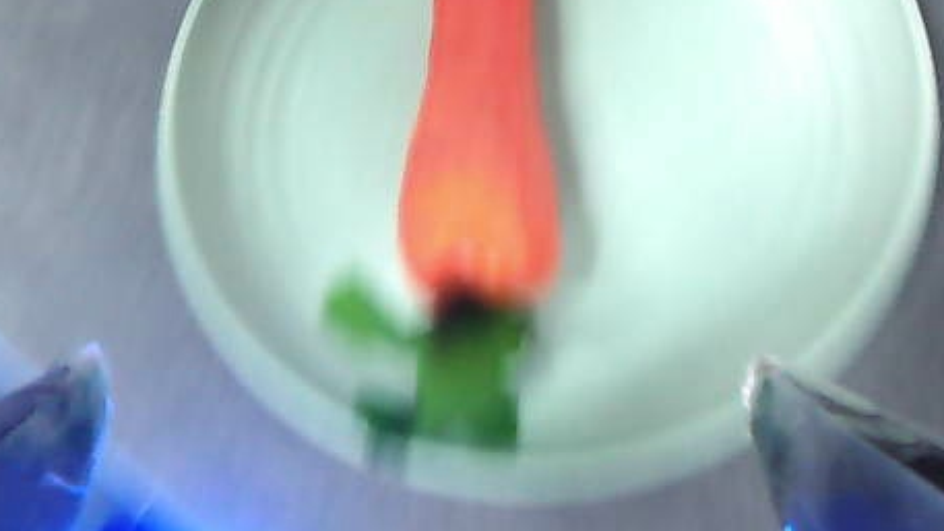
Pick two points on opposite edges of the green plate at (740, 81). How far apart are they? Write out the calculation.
Real span ≈ 20.0 cm
Opposite edges: (160, 134), (936, 134)
Span in the image = 936 - 160 = 776 px
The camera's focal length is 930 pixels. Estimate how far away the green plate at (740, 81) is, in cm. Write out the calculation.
Depth = focal length × real span / span in the image = 930 × 20.0 / 776 = 24.0 cm
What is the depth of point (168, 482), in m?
0.267
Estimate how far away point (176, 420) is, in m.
0.270
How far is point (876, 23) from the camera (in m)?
0.235
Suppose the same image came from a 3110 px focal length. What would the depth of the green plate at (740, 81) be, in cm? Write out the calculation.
Depth = focal length × real span / span in the image = 3110 × 20.0 / 776 = 80.2 cm
